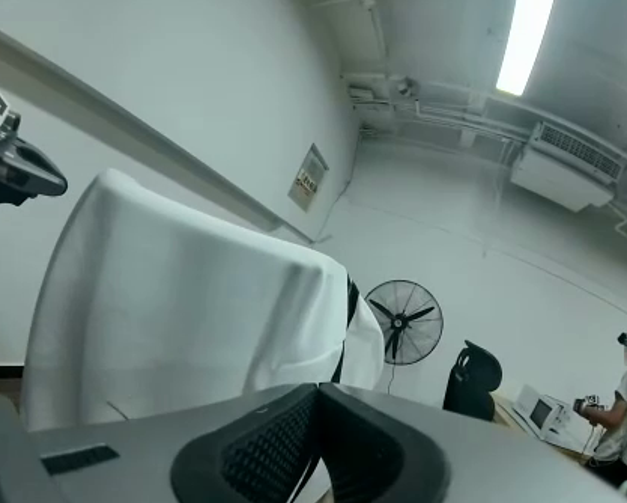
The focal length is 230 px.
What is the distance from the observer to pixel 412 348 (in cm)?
187.7

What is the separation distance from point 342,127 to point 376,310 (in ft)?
6.50

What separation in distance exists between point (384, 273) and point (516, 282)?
4.782 ft

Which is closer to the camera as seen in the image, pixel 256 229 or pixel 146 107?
pixel 146 107

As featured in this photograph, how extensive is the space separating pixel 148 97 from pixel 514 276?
127.30 inches

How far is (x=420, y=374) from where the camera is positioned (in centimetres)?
203.6

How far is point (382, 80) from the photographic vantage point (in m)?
1.93

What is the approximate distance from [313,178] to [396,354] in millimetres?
1901

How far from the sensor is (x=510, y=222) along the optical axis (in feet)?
6.66

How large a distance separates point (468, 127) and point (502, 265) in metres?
1.51

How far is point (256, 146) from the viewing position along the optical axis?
1526 mm

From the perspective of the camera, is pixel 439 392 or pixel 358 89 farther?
pixel 358 89

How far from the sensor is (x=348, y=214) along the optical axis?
2738mm

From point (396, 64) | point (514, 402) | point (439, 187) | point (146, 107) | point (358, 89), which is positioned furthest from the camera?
point (439, 187)

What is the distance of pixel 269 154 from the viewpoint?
5.449 ft

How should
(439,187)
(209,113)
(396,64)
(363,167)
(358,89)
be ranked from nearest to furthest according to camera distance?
(209,113), (396,64), (358,89), (439,187), (363,167)

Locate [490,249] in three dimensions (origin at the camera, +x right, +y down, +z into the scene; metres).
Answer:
(1.896, -0.055, 2.065)

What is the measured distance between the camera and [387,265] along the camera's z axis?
7.990ft

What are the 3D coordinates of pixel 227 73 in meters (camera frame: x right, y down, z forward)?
(-0.503, -1.049, 1.127)

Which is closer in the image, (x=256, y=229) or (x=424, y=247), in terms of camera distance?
(x=256, y=229)

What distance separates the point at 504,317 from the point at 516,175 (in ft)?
4.86

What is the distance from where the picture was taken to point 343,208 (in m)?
2.78

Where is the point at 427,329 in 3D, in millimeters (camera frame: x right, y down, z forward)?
(1045, 698, 1866)
